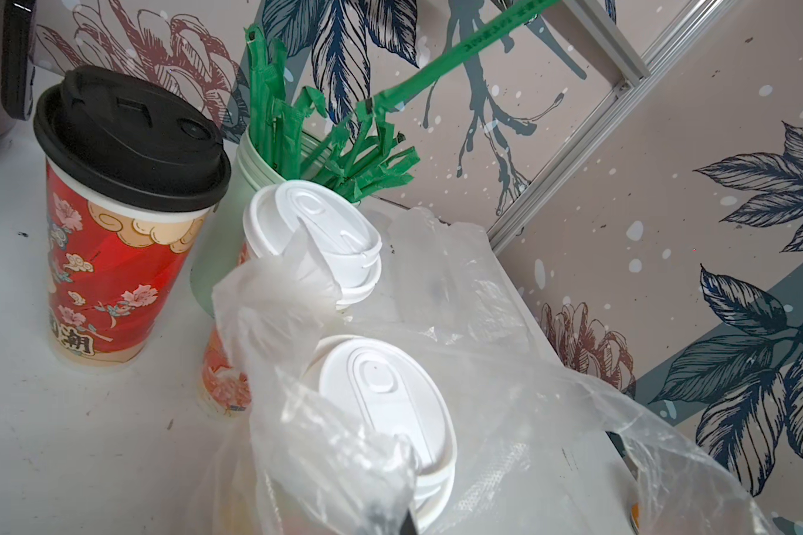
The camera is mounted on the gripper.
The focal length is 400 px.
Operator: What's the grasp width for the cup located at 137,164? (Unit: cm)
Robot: 8.3 cm
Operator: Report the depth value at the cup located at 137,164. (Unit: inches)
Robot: 7.2 in
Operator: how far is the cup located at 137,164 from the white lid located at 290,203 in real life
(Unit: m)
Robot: 0.075 m
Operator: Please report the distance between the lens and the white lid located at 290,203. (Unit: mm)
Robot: 227 mm
